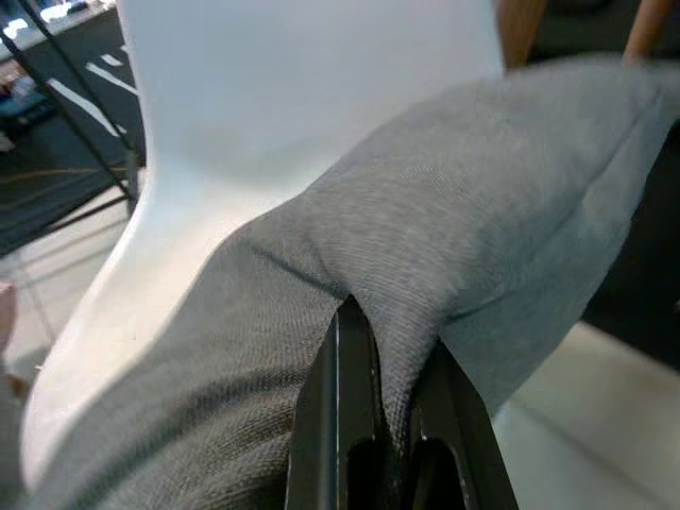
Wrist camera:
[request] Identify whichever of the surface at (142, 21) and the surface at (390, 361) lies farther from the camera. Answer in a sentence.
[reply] Checking the surface at (142, 21) against the surface at (390, 361), the farther from the camera turns out to be the surface at (142, 21).
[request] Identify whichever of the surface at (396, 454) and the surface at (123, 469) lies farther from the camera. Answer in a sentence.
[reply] Checking the surface at (396, 454) against the surface at (123, 469), the farther from the camera turns out to be the surface at (123, 469).
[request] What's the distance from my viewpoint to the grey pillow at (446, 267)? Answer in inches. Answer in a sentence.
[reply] From the viewpoint of this photo, the grey pillow at (446, 267) is 3 inches away.
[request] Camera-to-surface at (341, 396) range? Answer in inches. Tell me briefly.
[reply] The surface at (341, 396) sits 3 inches from the camera.
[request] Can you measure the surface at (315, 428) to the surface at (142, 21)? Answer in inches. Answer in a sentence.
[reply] From the surface at (315, 428) to the surface at (142, 21) it is 17 inches.
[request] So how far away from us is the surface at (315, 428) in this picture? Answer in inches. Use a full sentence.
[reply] The distance between the camera and the surface at (315, 428) comes out to 3 inches.
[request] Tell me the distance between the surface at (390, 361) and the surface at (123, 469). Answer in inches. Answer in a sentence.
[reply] Going straight from the surface at (390, 361) to the surface at (123, 469) covers 2 inches.
